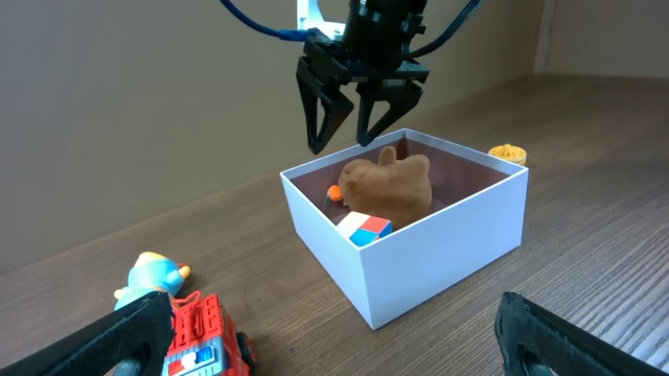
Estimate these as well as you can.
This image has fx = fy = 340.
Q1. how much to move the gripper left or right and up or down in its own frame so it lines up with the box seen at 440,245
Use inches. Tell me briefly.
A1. It's 3.6 in to the right and 3.9 in down.

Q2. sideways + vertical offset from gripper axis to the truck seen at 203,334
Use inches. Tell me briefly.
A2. Go 3.7 in to the left and 5.0 in down.

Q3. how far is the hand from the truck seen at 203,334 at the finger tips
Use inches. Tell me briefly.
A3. The fingertips are 7.4 in from the truck seen at 203,334.

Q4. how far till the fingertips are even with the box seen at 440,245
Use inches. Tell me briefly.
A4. I'd say 6.7 in.

